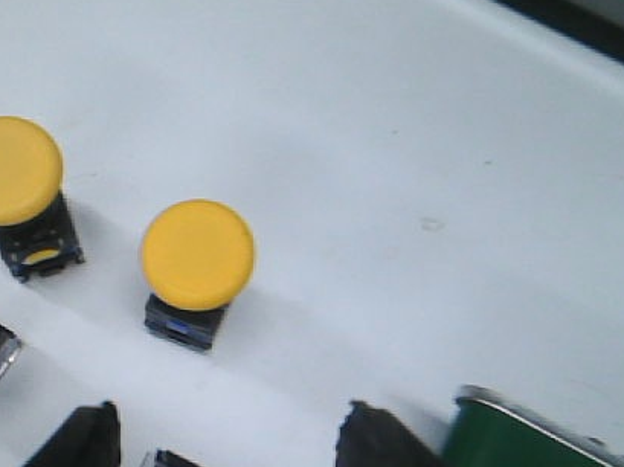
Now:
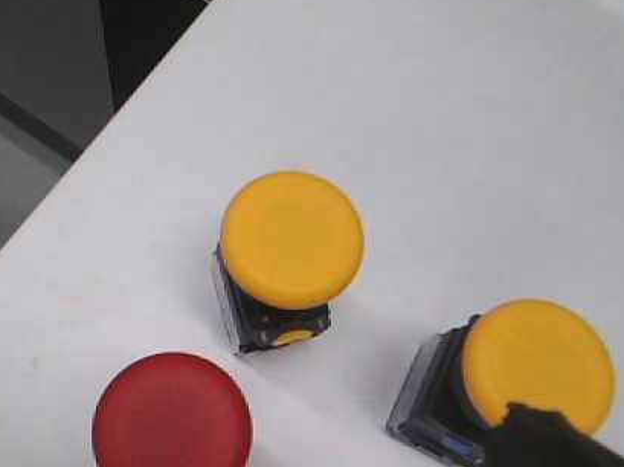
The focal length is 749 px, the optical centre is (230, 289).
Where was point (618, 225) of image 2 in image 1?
[346, 147]
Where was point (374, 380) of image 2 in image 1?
[139, 291]
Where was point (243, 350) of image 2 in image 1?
[20, 276]
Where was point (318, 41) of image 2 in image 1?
[88, 16]
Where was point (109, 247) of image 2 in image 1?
out of view
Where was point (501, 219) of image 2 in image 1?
[246, 151]
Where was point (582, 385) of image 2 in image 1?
[225, 260]
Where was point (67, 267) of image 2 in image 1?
out of view
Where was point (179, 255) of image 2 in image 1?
out of view
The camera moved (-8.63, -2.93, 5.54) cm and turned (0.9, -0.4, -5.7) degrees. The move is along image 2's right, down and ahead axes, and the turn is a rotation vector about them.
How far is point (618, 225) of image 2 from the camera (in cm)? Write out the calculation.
Same point in image 1: (346, 147)
Lens distortion: small
Corrected for the turn = (346, 147) rotated by (-0.9, 0.4, 5.7) degrees = (364, 171)
Parallax in x = 364 - 618 = -254 px
Pixels from centre = 364 - 230 = 134 px
Depth = (focal length * move right - pixels from centre * move ahead) / parallax = (749 * (-8.63) - 134 * 5.54) / (-254) = (-6463.87 - 742.36) / (-254) = -7206.23 / (-254) = 28.4 cm
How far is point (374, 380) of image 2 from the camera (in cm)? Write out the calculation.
Same point in image 1: (139, 291)
Lens distortion: small
Corrected for the turn = (139, 291) rotated by (-0.9, 0.4, 5.7) degrees = (144, 294)
Parallax in x = 144 - 374 = -230 px
Pixels from centre = 144 - 230 = -86 px
Depth = (focal length * move right - pixels from centre * move ahead) / parallax = (749 * (-8.63) - (-86) * 5.54) / (-230) = (-6463.87 - (-476.44)) / (-230) = -5987.43 / (-230) = 26.0 cm
